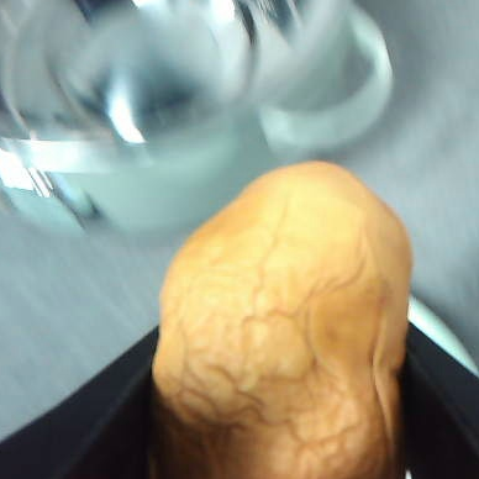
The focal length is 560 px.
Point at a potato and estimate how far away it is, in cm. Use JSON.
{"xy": [280, 356], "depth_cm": 8.3}
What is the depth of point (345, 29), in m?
0.265
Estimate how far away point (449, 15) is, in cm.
41.1
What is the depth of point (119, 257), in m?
0.361
